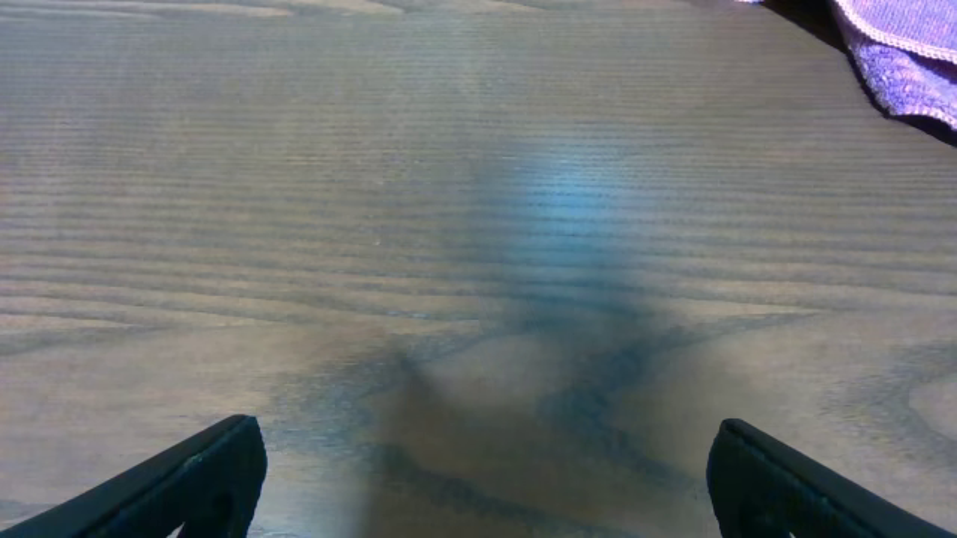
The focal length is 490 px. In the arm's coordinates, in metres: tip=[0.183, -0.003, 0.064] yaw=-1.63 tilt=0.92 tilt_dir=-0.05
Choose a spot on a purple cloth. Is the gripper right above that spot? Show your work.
Purple cloth: pixel (899, 32)
Where the gripper would land: (479, 470)
Error right in the picture ≈ 0.197 m
Error up in the picture ≈ 0.192 m
Picture right, in the arm's axes = (cos(yaw), sin(yaw)) = (cos(-1.63), sin(-1.63)) = (-0.059, -0.998)
Picture up, in the arm's axes = (-sin(yaw), cos(yaw)) = (0.998, -0.059)
Move = error right × picture right + error up × picture up = 0.197 × (-0.059, -0.998) + 0.192 × (0.998, -0.059) = (0.180, -0.208) m
Target = tip + move = (0.183, -0.003) + (0.180, -0.208) = (0.363, -0.211) m
Distance to move = √(0.180² + (-0.208)²) = 0.275 m
Lined up (within 0.02 m)? 0.275 ≥ 0.02, so no
